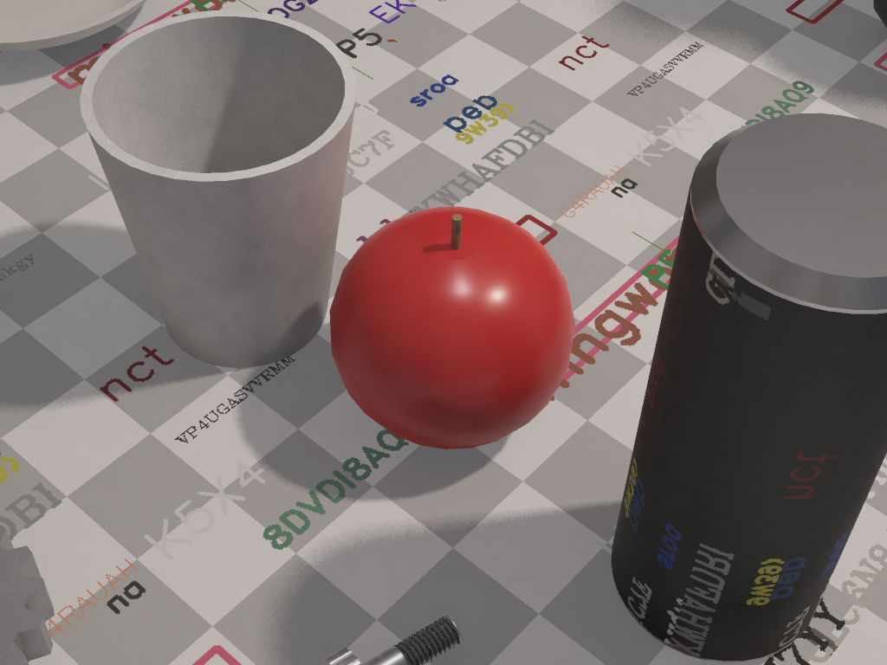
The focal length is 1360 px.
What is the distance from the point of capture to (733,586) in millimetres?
304

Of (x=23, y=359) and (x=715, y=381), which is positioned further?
(x=23, y=359)

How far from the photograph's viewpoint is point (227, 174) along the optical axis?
32.7 centimetres

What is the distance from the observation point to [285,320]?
0.381m

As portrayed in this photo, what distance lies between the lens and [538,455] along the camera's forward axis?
37.5 cm

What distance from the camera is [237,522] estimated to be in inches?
14.07

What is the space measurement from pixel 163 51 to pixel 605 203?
15.3cm

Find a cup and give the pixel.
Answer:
(238, 228)

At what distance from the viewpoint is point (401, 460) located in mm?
372

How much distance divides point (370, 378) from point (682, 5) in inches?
9.82

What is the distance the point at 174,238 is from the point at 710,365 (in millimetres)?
150

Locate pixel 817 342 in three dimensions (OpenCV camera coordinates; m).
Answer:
(0.067, 0.002, 0.243)

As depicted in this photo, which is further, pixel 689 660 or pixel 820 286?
pixel 689 660

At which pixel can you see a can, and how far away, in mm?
(760,390), 256 mm

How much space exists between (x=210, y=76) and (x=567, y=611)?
177mm

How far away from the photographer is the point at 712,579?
30.4cm

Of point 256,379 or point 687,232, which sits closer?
point 687,232

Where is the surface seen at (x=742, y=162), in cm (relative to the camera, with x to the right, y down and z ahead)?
(5.6, -3.2, 25.5)

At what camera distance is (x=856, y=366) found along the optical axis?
24.7 centimetres
